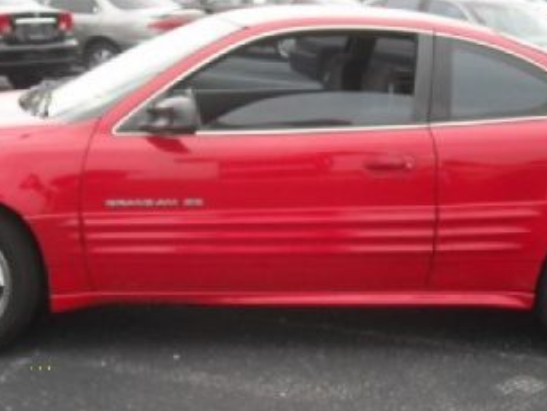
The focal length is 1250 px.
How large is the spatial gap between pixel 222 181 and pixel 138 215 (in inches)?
14.6

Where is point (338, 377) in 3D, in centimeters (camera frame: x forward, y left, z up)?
(506, -26, -70)

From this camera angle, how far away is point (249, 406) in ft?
15.5

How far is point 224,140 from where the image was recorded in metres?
5.14

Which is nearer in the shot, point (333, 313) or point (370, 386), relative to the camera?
point (370, 386)

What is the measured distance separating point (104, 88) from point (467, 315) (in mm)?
2051

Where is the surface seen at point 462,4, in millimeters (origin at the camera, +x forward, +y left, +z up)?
(13119, -1986, 2118)

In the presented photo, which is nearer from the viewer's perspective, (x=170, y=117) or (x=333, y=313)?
(x=170, y=117)

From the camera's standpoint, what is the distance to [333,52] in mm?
5354

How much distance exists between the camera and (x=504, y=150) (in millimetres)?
5250

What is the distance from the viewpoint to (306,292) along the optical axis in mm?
5263

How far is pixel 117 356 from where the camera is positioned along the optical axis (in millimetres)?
5253

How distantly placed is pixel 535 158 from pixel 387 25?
0.85 meters

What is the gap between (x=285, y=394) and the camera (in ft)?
16.0

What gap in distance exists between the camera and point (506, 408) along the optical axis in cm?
478

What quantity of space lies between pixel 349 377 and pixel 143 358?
871 millimetres

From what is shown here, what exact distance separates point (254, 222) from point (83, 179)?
0.72 meters

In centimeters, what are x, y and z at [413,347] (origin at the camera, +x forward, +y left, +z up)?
(550, -62, -62)

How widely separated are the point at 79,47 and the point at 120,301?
462 inches

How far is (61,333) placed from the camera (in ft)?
18.2
